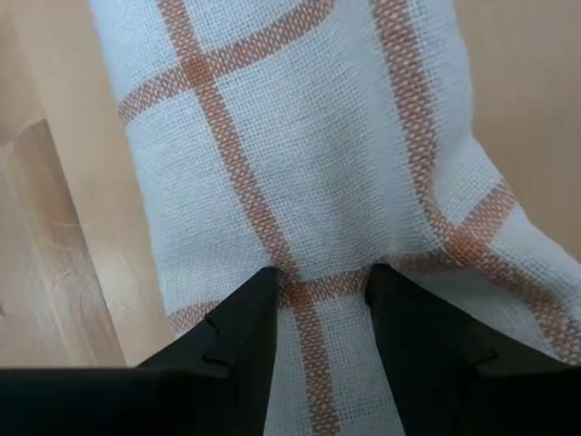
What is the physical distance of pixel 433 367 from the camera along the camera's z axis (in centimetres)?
6.9

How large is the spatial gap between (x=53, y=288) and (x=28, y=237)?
2.5cm

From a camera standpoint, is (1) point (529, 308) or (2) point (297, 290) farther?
(2) point (297, 290)

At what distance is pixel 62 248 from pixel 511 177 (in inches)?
6.41

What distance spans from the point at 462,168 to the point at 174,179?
0.276ft

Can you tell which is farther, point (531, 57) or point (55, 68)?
point (55, 68)

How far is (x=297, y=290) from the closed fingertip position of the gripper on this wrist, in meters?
0.01

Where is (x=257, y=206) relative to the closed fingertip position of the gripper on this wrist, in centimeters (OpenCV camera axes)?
(-2.0, -2.2, 0.6)

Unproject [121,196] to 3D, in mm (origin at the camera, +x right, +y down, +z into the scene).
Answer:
(-62, -8, 144)

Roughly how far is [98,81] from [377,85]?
10.2 centimetres

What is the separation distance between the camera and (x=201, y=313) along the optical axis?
12.6cm

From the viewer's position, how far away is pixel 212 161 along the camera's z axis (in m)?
0.12

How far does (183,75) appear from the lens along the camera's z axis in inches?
4.66

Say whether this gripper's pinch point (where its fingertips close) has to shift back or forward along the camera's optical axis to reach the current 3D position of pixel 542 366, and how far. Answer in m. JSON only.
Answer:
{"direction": "back", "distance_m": 0.051}

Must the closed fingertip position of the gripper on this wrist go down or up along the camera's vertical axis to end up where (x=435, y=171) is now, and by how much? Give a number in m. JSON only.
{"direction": "up", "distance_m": 0.030}

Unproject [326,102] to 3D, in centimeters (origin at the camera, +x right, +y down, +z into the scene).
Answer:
(1.0, -3.1, 10.6)

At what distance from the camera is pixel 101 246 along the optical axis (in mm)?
151

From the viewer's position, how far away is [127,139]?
5.50 inches

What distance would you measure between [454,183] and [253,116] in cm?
5.7

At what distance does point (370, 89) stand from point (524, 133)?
3.9 cm

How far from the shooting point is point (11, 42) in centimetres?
15.5

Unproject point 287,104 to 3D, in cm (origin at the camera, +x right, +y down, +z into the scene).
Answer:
(-0.1, -3.2, 10.9)

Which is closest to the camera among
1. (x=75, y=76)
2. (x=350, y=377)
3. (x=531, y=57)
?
(x=531, y=57)

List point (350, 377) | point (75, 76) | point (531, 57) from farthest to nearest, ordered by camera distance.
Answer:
point (75, 76) → point (350, 377) → point (531, 57)

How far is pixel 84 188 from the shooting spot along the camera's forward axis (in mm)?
151

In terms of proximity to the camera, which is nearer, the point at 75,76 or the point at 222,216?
the point at 222,216

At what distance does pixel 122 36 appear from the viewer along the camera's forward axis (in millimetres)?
125
